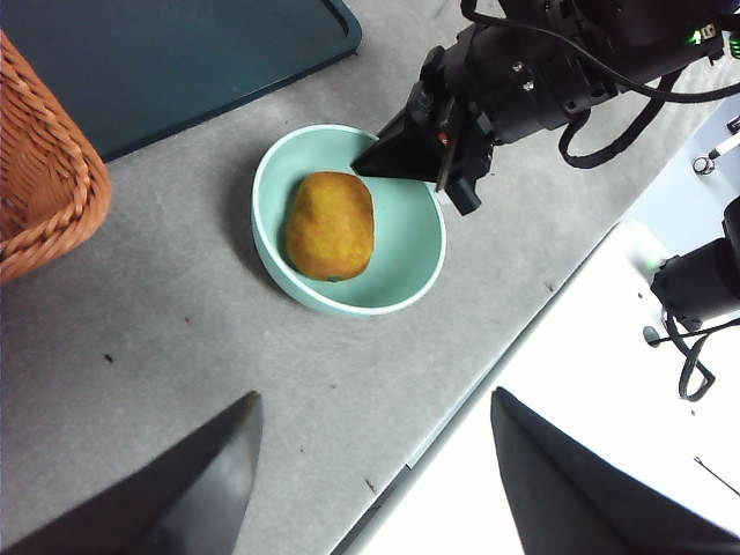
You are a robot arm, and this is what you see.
Prompt: At what distance from the camera does the point at (228, 415) appear? No need to be exact.
Response: approx. 107 mm

Prompt: In this image, is the point at (585, 41) over 400 mm away from the camera?
Response: no

Prompt: Report the point-to-point distance between the bowl near (405, 249) and the point at (585, 41). No need to be exact.
Response: approx. 156 mm

Prompt: What is the distance between the camera and the point at (574, 46)? No need to be exact.
Response: approx. 246 mm

Prompt: Can you tell how far the bowl near (405, 249) is from the camera? No need to be exact.
Response: approx. 345 mm

Prompt: How much further away from here is the point at (643, 259) than the point at (604, 487)? No need to be exact.
Response: approx. 411 mm

